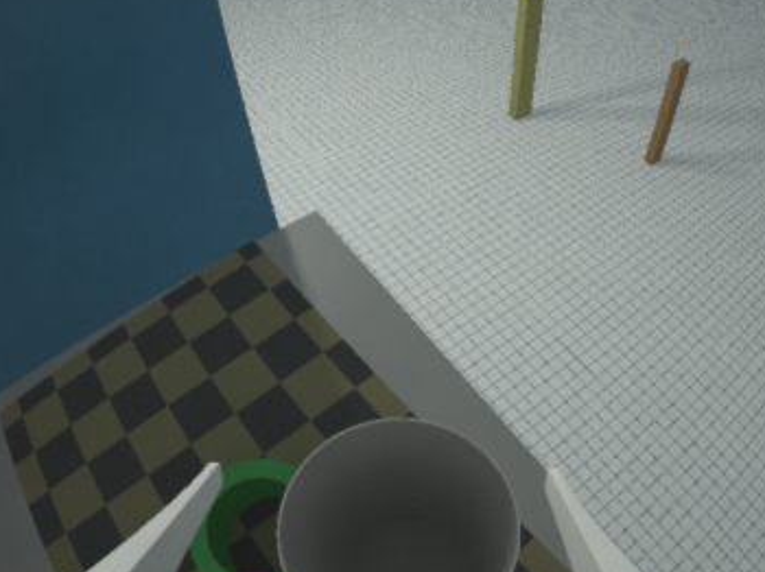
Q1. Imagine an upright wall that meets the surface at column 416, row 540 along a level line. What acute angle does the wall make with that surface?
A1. 90°.

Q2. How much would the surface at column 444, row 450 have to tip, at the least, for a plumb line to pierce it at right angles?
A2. 90°.

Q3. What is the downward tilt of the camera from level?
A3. 51°.

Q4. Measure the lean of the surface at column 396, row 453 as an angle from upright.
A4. 0°.

